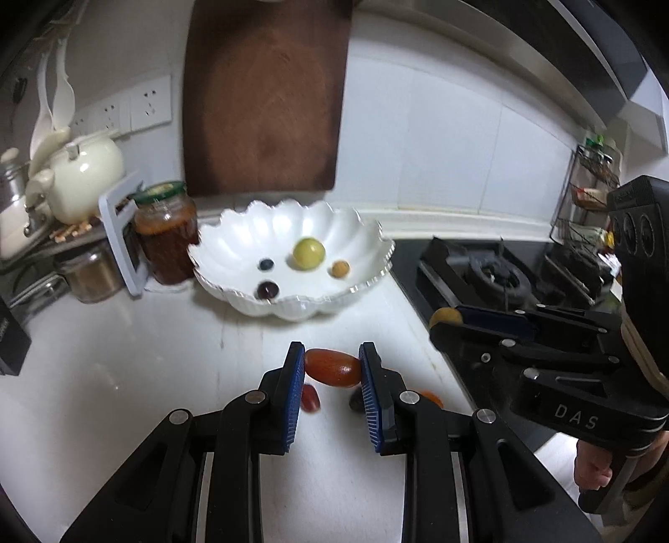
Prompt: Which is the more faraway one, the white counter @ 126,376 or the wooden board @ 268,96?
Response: wooden board

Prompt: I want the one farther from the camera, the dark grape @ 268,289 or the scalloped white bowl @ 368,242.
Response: scalloped white bowl

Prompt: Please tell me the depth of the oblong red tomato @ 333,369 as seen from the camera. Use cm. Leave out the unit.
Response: 11.5

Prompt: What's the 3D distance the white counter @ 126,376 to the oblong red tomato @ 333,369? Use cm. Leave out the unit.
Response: 27.0

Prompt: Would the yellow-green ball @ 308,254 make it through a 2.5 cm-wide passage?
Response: No.

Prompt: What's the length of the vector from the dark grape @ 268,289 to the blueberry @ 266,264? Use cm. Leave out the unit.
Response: 7.0

